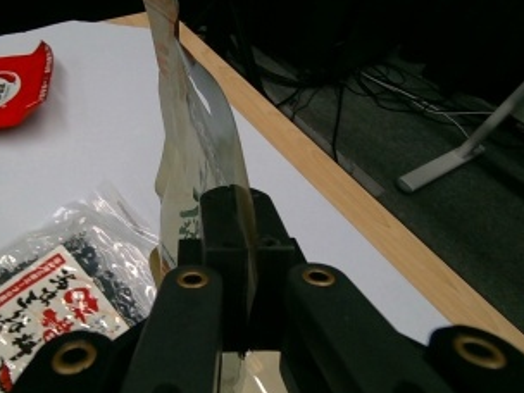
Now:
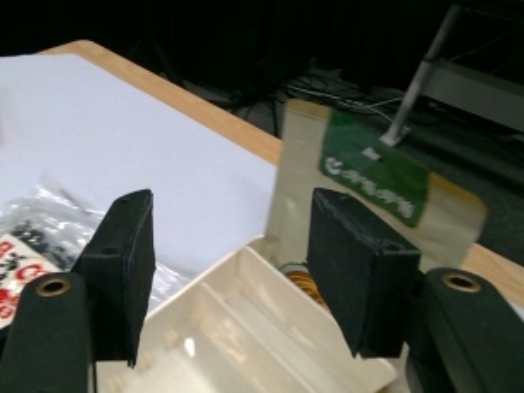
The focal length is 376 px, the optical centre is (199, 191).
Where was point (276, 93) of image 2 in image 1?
[348, 80]
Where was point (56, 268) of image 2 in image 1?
[102, 295]
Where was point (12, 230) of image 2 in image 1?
[67, 241]
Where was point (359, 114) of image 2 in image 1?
[432, 120]
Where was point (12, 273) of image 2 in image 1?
[62, 293]
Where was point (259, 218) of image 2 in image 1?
hidden
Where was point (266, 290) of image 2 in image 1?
hidden
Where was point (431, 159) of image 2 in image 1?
[500, 187]
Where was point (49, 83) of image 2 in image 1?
[122, 63]
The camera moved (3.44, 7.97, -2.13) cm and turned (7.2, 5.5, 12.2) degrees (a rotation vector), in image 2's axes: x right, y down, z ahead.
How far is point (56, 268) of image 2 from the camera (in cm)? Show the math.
Same point in image 1: (102, 295)
Lens distortion: small
Without the rotation = (102, 295) rotated by (-7.2, -5.5, -12.2) degrees = (89, 375)
Parallax in y = 375 - 268 = 107 px
Pixels from centre = 375 - 191 = 184 px
Depth = (focal length × move down - pixels from centre × move ahead) / parallax = (376 × 7.97 - 184 × (-2.13)) / 107 = (2996.72 - (-391.92)) / 107 = 3388.64 / 107 = 31.7 cm
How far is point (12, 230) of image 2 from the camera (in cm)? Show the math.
Same point in image 1: (67, 241)
Lens distortion: small
Without the rotation = (67, 241) rotated by (-7.2, -5.5, -12.2) degrees = (40, 326)
Parallax in y = 326 - 230 = 96 px
Pixels from centre = 326 - 191 = 135 px
Depth = (focal length × move down - pixels from centre × move ahead) / parallax = (376 × 7.97 - 135 × (-2.13)) / 96 = (2996.72 - (-287.55)) / 96 = 3284.27 / 96 = 34.2 cm
